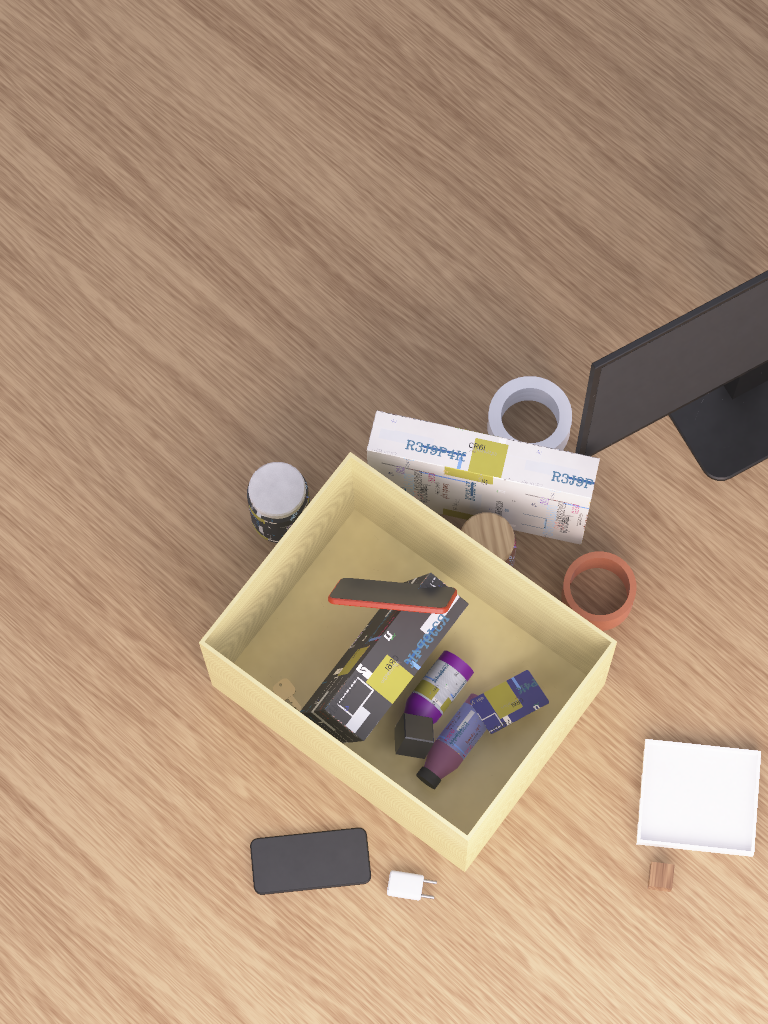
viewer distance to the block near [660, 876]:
3.3 metres.
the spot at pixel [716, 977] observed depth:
3.3 metres.
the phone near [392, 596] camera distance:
3.2 metres.
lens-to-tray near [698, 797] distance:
3.3 metres.
